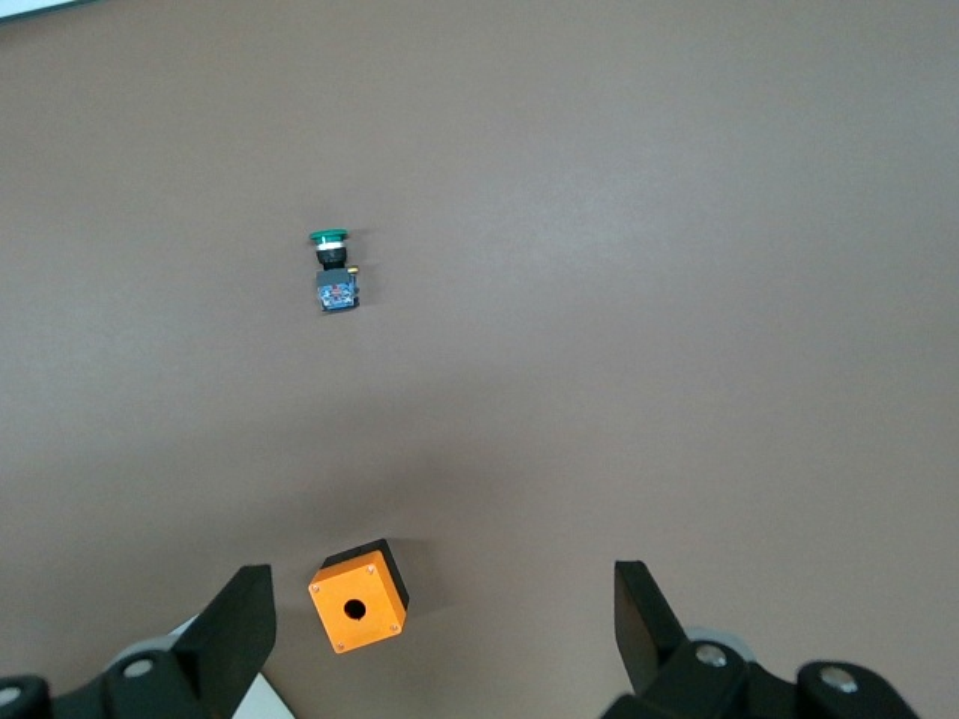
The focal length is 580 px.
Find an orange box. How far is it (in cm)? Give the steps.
Pixel: (361, 599)
Endpoints: (318, 612), (401, 582)
Size in the image = √((401 − 318)² + (612 − 582)²) = 88 px
True size ≈ 8.7 cm
Depth = focal length × true size / size in the image = 580 × 8.7 / 88 = 57.3 cm
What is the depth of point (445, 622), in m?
0.641
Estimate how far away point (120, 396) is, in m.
0.614
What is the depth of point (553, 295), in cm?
59.6
